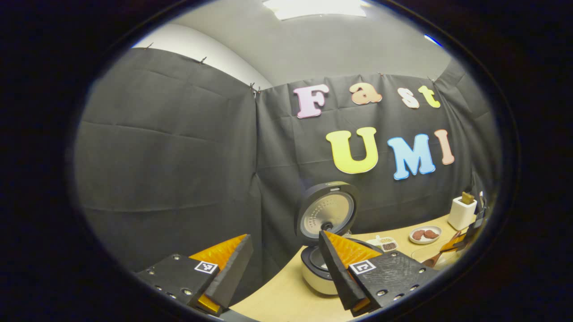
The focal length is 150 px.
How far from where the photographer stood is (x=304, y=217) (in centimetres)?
43.6

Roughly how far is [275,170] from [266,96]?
0.86 meters

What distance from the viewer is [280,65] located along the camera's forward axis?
257.5 cm

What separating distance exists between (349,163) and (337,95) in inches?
26.75

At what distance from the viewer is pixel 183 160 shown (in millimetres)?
613

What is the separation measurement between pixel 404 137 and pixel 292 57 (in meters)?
2.90

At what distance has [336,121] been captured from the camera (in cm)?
100.3

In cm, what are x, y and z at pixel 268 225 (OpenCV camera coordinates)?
(-13.8, 58.4, 103.3)

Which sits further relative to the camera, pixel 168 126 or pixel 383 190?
pixel 383 190

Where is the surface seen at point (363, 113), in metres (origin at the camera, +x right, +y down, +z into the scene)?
(0.601, -0.420, 0.933)

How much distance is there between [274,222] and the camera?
1019 millimetres

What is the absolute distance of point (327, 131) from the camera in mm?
1011

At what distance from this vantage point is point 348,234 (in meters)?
0.58

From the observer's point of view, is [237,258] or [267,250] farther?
[267,250]

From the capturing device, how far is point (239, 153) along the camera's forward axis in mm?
999

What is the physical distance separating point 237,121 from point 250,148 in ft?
0.89

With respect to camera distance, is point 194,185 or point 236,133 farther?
point 236,133

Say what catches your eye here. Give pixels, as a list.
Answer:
- plate (425, 235)
- rice cooker (318, 275)
- spoon (434, 259)
